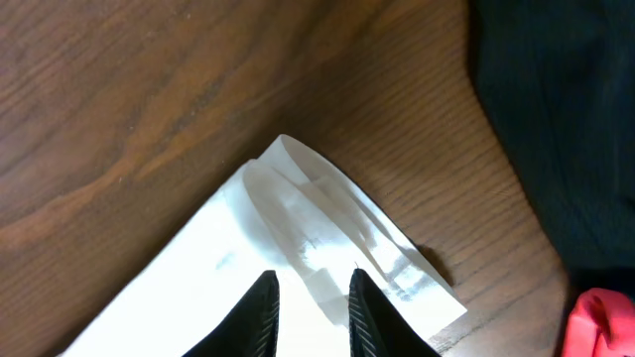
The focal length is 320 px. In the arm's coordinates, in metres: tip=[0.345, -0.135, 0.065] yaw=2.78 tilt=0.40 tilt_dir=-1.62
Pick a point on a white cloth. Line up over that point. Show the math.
White cloth: pixel (290, 221)
Where the gripper would land: (332, 240)
Error right in the picture ≈ -0.022 m
Error up in the picture ≈ 0.009 m
Picture right, in the arm's axes = (cos(yaw), sin(yaw)) = (cos(2.78), sin(2.78)) = (-0.935, 0.354)
Picture up, in the arm's axes = (-sin(yaw), cos(yaw)) = (-0.354, -0.935)
Move = error right × picture right + error up × picture up = -0.022 × (-0.935, 0.354) + 0.009 × (-0.354, -0.935) = (0.017, -0.016) m
Target = tip + move = (0.345, -0.135) + (0.017, -0.016) = (0.362, -0.151) m
Distance to move = √(0.017² + (-0.016)²) = 0.023 m
Lined up to begin with (within 0.02 m)? 0.023 ≥ 0.02, so no
